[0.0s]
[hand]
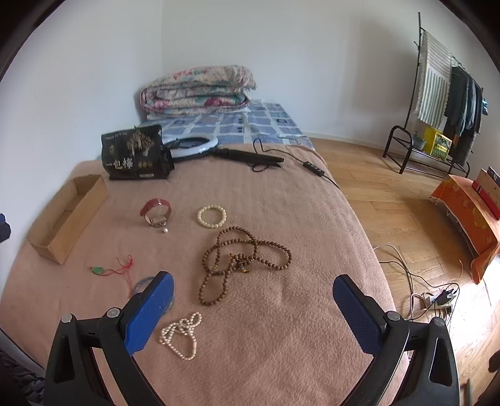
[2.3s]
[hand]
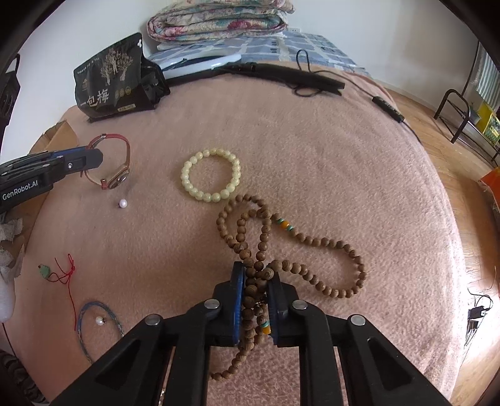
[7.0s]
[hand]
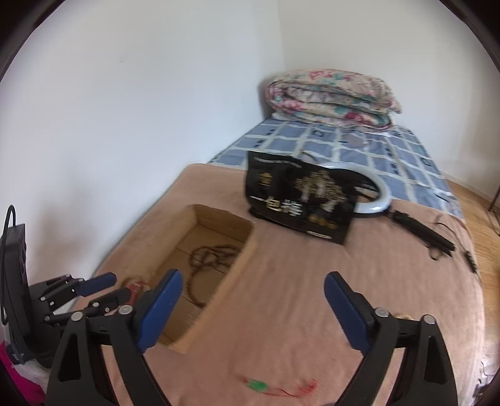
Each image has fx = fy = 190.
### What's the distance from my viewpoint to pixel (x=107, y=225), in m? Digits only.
0.399

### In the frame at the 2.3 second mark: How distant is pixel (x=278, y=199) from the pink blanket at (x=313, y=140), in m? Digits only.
0.091

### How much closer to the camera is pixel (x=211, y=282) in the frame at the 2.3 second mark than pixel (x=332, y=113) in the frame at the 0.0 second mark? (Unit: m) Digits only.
1.375

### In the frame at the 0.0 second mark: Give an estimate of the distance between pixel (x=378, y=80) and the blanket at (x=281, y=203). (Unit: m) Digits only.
1.897

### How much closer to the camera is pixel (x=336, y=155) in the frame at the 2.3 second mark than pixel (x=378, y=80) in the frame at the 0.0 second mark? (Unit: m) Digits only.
1.000

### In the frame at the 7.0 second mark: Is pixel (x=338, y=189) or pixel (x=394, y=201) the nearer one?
pixel (x=338, y=189)

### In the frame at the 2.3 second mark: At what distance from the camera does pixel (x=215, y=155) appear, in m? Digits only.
0.187

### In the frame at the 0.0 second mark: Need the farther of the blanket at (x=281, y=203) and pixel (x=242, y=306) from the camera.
blanket at (x=281, y=203)

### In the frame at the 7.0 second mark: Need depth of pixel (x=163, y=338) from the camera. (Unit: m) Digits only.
0.249

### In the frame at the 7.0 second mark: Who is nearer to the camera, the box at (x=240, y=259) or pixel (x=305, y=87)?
box at (x=240, y=259)

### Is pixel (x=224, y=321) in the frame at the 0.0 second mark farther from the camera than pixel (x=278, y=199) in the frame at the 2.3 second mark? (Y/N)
Y.

